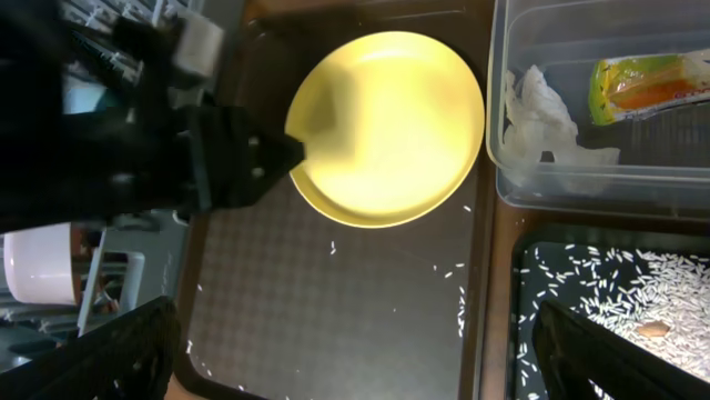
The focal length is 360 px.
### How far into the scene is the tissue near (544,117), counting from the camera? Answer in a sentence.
The tissue near (544,117) appears at a camera distance of 275 millimetres.

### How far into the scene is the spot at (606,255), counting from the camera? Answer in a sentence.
The spot at (606,255) appears at a camera distance of 260 millimetres.

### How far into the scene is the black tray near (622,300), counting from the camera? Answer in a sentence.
The black tray near (622,300) appears at a camera distance of 251 millimetres.

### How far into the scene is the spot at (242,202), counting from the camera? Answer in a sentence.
The spot at (242,202) appears at a camera distance of 230 millimetres.

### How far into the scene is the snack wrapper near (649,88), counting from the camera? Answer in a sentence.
The snack wrapper near (649,88) appears at a camera distance of 255 millimetres.

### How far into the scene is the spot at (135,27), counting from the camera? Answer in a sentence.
The spot at (135,27) appears at a camera distance of 208 millimetres.

